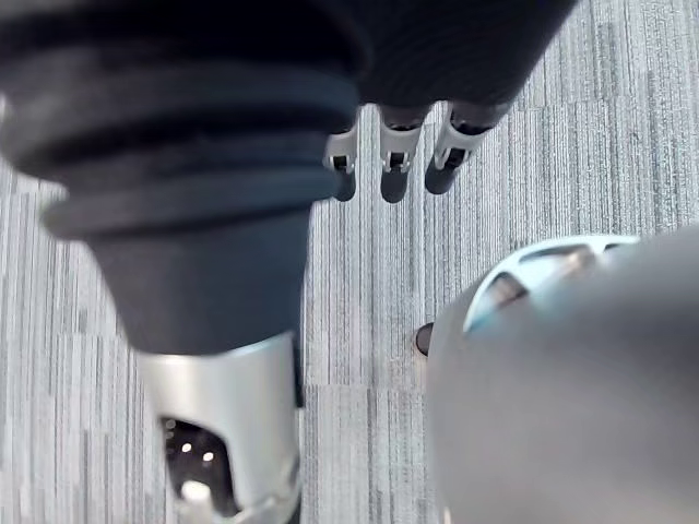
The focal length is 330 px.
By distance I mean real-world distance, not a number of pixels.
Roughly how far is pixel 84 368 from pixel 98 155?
946 millimetres

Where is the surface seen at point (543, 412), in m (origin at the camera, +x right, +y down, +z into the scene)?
(0.066, 0.045, 0.106)

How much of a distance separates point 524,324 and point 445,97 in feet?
0.34

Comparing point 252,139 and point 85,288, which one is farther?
point 85,288

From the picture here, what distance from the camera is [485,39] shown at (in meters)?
0.05

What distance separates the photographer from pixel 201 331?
4.3 cm

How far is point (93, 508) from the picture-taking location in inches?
28.46

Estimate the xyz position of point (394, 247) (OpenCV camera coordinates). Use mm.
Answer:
(94, -47, 558)

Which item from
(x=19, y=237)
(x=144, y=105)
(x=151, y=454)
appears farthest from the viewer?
(x=19, y=237)

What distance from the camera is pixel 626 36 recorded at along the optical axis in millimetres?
472

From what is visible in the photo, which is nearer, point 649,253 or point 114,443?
point 649,253

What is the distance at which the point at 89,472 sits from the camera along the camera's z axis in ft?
2.41

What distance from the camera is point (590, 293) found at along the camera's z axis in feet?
0.39

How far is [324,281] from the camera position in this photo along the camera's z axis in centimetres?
59.3

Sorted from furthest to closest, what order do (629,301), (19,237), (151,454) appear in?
(19,237), (151,454), (629,301)

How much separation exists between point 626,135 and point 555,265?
48.8 cm

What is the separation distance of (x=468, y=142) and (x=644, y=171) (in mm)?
502

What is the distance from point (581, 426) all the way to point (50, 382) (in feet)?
3.53

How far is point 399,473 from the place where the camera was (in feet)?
1.72

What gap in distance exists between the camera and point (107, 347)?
74.5 centimetres

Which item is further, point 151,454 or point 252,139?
point 151,454

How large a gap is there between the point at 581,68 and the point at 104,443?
115.6 centimetres

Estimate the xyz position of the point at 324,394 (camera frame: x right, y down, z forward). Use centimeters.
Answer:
(-2.6, 21.0, 57.4)
